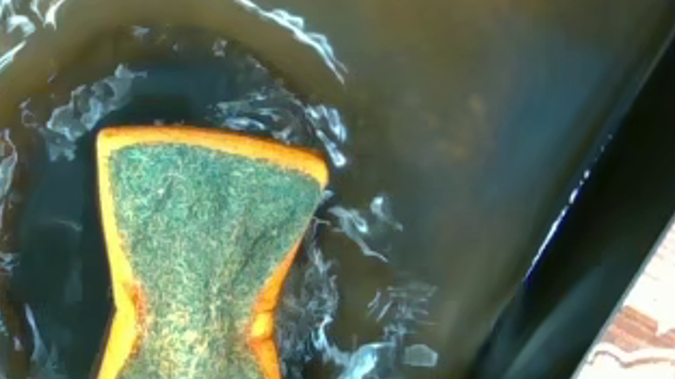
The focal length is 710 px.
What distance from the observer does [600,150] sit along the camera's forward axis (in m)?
0.21

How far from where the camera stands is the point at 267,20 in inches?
7.26

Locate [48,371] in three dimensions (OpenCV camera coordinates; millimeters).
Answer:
(-76, 48, 175)

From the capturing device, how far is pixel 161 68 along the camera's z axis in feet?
0.58

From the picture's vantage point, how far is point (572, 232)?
8.10 inches

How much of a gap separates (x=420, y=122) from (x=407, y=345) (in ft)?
0.20

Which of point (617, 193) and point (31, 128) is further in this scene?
point (617, 193)

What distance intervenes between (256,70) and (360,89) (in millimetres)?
29

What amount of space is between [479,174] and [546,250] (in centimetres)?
3.0

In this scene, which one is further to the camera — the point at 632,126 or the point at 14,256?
the point at 632,126

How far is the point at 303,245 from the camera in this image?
0.19 m

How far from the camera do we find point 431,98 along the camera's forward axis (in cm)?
19.9

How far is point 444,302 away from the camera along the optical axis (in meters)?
0.20

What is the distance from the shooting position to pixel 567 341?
0.18 m

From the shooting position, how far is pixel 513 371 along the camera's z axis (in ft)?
0.63

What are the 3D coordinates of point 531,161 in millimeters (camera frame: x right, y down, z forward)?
(53, -8, 208)

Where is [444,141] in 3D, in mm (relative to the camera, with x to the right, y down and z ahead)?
(28, -13, 201)

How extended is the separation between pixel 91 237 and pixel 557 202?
5.13 inches

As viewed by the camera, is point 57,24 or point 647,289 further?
point 647,289

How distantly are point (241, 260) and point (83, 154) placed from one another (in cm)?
7.0

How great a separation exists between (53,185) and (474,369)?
5.05 inches
